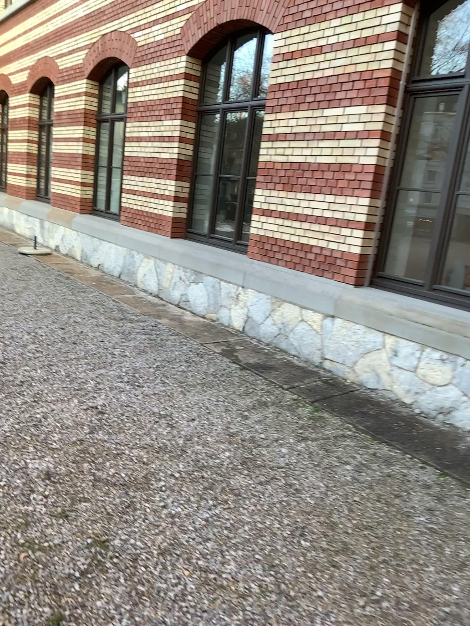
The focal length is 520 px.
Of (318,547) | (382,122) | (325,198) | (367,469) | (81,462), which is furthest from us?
(325,198)

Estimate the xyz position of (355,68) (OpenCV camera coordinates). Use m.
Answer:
(1.06, -2.09, 4.57)

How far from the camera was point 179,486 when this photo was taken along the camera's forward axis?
2.76 metres

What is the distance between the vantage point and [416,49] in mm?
4359

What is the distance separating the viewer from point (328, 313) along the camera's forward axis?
191 inches

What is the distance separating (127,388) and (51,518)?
161 centimetres

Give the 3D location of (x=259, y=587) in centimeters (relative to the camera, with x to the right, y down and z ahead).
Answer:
(10, 115, 213)

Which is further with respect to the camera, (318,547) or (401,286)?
(401,286)

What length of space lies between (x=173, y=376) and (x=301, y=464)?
1529mm

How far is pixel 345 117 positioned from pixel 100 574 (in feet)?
13.4

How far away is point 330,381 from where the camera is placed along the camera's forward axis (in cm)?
454

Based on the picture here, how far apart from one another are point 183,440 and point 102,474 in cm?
63

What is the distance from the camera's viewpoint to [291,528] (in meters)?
2.52

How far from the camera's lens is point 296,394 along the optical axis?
13.9ft

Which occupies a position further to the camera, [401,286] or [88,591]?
[401,286]

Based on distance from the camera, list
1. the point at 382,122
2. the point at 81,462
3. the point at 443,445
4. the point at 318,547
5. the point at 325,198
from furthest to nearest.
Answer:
1. the point at 325,198
2. the point at 382,122
3. the point at 443,445
4. the point at 81,462
5. the point at 318,547

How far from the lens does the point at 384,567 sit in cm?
233

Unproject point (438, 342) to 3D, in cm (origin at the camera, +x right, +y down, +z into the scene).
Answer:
(157, 28, 400)

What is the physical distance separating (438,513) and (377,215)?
8.68 feet

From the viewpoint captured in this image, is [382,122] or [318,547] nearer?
[318,547]

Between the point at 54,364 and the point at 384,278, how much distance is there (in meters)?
3.00

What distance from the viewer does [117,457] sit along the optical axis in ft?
9.74

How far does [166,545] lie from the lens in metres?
2.30
